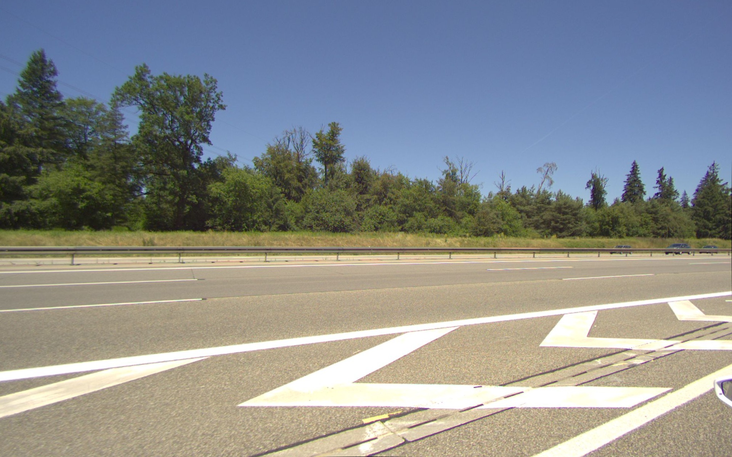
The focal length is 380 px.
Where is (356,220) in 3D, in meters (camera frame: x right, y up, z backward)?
(-2.32, 2.04, -71.53)

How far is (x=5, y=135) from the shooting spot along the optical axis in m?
49.3

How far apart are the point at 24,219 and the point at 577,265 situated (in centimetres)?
6249

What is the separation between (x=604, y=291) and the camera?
9.55 meters

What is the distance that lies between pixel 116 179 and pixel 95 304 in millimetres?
56362

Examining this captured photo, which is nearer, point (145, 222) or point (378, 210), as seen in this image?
point (145, 222)

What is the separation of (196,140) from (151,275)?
5527cm

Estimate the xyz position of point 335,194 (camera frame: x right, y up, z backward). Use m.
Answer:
(-5.77, 6.14, -64.43)

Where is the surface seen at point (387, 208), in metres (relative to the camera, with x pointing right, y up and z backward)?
(3.88, 4.37, -76.63)

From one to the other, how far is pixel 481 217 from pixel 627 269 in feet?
209

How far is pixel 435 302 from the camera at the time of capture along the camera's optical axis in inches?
318

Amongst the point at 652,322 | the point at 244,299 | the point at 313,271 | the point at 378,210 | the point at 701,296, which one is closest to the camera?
the point at 652,322

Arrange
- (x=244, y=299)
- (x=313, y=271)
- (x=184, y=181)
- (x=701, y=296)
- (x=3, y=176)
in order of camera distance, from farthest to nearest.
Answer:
1. (x=184, y=181)
2. (x=3, y=176)
3. (x=313, y=271)
4. (x=701, y=296)
5. (x=244, y=299)

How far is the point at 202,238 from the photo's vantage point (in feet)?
136

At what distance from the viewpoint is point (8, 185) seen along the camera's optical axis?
46857 millimetres

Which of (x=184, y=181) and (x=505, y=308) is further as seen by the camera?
(x=184, y=181)

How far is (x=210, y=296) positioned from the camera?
27.2ft

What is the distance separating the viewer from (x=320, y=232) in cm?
5014

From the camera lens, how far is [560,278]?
12.2 meters

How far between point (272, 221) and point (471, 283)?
56839 mm

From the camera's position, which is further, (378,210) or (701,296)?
(378,210)

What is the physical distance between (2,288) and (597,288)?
1530 centimetres

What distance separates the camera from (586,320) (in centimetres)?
646
